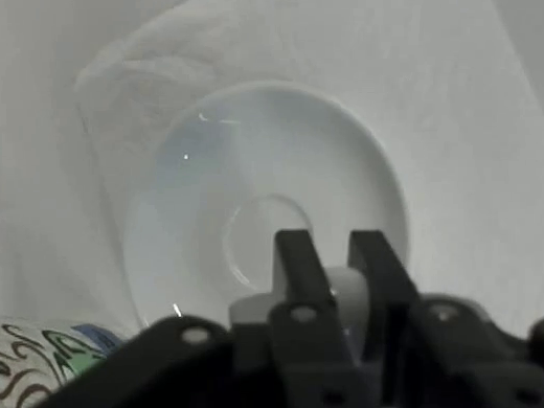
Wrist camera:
How far back from the lens is point column 429, row 81, in centimetres? Round it.
28 cm.
what is distance of point column 262, row 228 to the camera
[centimetres] Round it.
30 cm.
Please report the distance between the lens and point column 408, row 97. [centimetres] Round it.
29 cm.
